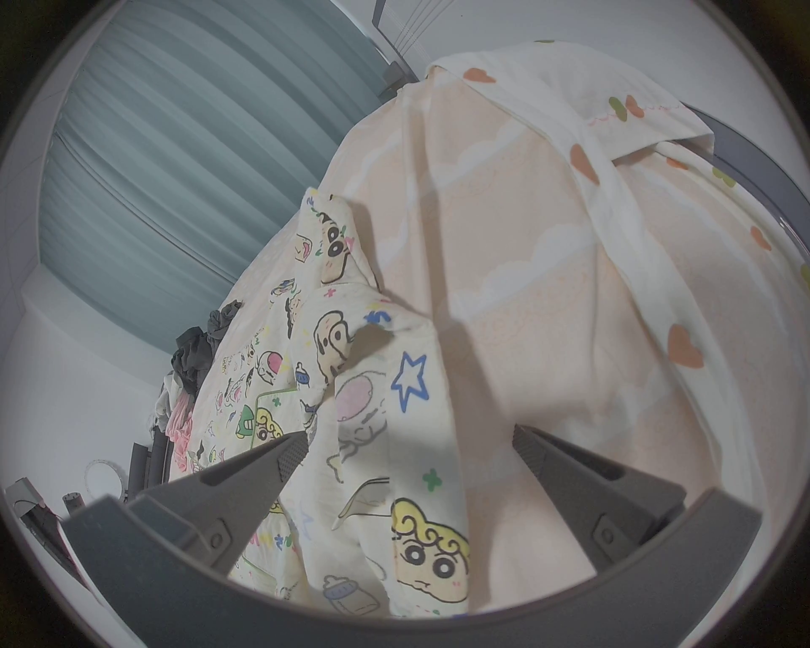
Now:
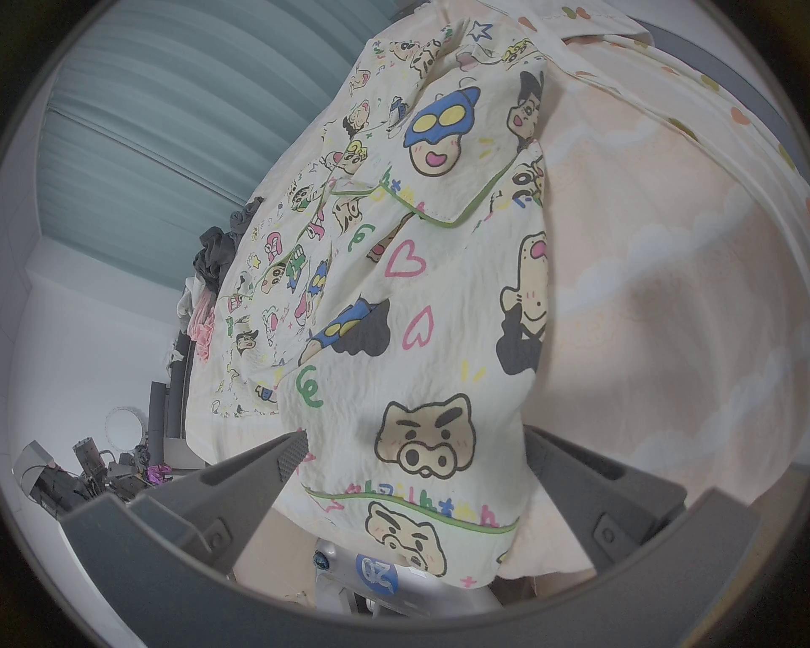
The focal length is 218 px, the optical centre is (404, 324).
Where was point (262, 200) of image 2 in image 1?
[240, 306]
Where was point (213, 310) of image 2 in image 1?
[190, 416]
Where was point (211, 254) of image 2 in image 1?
[188, 359]
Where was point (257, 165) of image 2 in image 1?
[248, 245]
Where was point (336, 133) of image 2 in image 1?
[282, 319]
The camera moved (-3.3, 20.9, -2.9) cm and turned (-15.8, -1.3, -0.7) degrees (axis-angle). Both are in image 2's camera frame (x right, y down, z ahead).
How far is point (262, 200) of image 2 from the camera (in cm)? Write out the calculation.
Same point in image 1: (240, 306)
Lens distortion: too large to triangulate
Depth ≈ 65.0 cm
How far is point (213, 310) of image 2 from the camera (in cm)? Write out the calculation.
Same point in image 1: (190, 416)
Lens distortion: too large to triangulate
Depth ≈ 66.5 cm
